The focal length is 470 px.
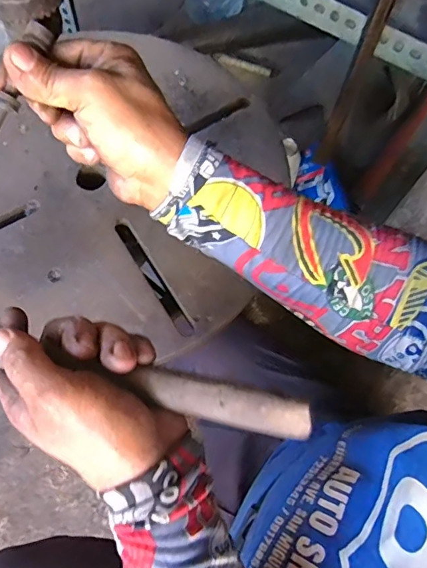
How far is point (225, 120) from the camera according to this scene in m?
0.52

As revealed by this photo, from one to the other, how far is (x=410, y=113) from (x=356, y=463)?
3.050 ft

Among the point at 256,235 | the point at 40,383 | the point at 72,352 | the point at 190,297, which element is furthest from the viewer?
the point at 190,297

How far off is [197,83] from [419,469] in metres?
0.44

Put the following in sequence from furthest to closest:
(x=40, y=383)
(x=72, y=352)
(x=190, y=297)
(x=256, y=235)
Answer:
(x=190, y=297), (x=256, y=235), (x=72, y=352), (x=40, y=383)

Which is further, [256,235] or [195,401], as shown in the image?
[256,235]

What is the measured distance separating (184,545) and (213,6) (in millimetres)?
1217

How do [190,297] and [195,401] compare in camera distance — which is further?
[190,297]

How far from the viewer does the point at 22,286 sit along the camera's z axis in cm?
42.8

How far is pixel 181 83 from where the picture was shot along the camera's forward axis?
535 millimetres

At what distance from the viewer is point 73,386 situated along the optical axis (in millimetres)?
235

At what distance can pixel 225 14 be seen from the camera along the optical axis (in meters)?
1.17

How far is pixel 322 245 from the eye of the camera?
0.999ft

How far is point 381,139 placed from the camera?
1.15 m

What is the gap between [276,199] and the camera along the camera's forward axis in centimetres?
30.2

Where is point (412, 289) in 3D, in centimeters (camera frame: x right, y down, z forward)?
(12.6, 0.4, 30.8)

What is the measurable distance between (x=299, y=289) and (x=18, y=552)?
0.44 m

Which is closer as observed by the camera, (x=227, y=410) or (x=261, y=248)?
(x=227, y=410)

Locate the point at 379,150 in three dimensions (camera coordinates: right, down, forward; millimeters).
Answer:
(395, -316, 1175)

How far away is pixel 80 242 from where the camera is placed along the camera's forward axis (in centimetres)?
44.2

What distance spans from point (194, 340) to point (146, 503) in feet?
0.63

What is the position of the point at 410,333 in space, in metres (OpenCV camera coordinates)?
(0.130, 0.034, 0.318)

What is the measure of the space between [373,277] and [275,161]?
230 mm
